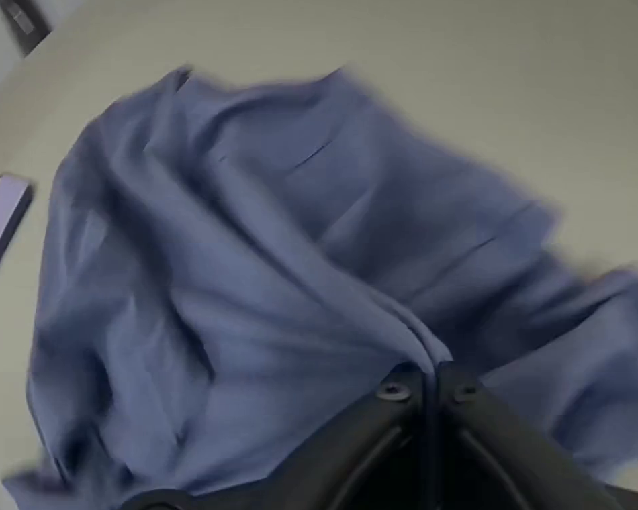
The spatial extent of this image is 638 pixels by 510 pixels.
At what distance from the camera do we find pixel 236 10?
1.104 ft

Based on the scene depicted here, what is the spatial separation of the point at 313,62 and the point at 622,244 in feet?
0.83

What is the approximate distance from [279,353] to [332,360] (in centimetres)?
2.5

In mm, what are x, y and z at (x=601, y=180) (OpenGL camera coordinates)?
(171, 43, -185)

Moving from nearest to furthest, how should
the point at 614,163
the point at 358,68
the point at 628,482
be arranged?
the point at 628,482, the point at 614,163, the point at 358,68

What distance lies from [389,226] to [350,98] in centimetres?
9.9

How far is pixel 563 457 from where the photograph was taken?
0.190 feet

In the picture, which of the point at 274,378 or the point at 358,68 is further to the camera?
the point at 358,68

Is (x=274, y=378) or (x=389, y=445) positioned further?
(x=274, y=378)

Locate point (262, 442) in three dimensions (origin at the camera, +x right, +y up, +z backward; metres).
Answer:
(-0.028, -0.081, -0.158)

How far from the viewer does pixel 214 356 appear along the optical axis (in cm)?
18.0

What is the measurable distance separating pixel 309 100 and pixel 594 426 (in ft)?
0.80

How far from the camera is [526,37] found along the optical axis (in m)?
0.25

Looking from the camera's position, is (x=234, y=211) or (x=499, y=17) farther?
(x=499, y=17)

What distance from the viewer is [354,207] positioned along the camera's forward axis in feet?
0.65

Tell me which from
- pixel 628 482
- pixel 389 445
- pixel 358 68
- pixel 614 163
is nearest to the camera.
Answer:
pixel 389 445

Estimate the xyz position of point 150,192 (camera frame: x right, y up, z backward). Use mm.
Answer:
(-104, 33, -221)

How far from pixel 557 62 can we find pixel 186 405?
343mm

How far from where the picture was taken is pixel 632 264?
160mm

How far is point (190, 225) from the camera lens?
0.667 feet

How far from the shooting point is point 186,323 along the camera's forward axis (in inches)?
7.54

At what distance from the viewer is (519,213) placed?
17.6 cm

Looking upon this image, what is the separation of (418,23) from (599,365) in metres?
0.30
